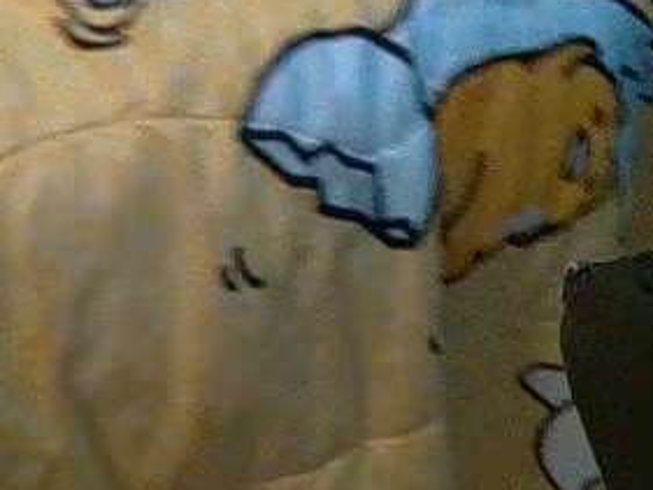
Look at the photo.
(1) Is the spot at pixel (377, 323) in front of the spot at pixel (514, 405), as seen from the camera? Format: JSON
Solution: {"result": true}
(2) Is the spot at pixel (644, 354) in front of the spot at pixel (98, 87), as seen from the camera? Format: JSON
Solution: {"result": true}
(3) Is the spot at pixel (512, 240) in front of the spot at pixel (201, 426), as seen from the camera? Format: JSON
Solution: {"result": false}
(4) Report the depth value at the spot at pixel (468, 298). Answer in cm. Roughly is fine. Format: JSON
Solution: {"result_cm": 53}
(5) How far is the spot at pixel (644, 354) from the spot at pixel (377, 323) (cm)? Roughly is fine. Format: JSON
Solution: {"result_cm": 39}
